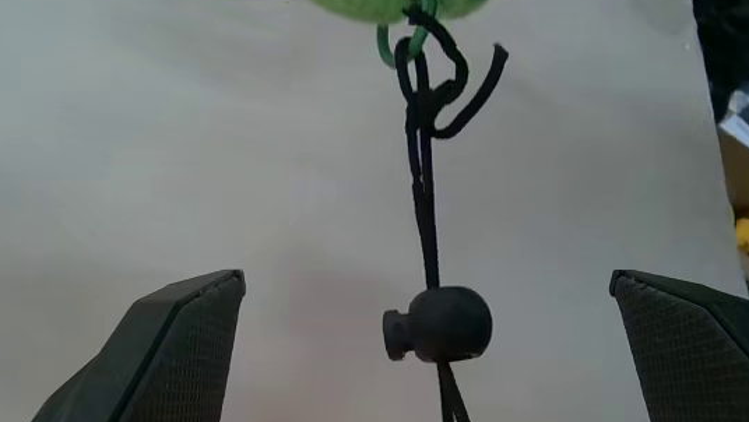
The width across the small black stopper works out to 0.013 m.
End to end, the small black stopper spans about 0.020 m.
The z-distance from the camera to the small black stopper is 0.096 m.
